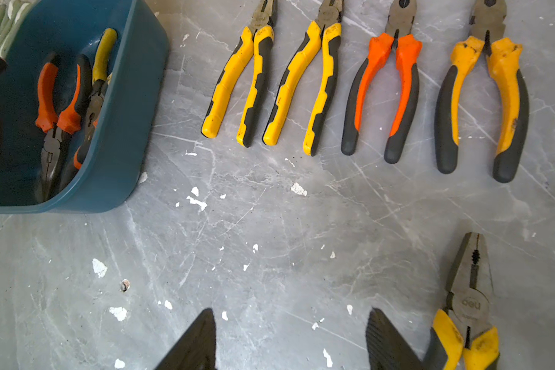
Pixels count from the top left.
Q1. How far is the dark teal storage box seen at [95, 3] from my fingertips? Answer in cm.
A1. 39.5

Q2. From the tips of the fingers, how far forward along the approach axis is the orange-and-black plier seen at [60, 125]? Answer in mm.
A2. 217

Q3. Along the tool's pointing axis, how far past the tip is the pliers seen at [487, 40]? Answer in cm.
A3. 17.6

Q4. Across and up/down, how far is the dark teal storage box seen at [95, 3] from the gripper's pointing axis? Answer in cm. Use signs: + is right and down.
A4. (-22.9, -12.0)

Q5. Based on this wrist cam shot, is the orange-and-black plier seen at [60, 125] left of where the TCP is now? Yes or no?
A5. yes

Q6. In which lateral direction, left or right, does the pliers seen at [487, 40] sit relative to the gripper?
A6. right

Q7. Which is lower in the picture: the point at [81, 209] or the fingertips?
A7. the fingertips

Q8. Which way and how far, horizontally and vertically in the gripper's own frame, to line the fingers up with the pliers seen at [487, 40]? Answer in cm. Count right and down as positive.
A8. (16.4, -8.4)

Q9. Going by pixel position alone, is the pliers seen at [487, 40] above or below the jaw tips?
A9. above

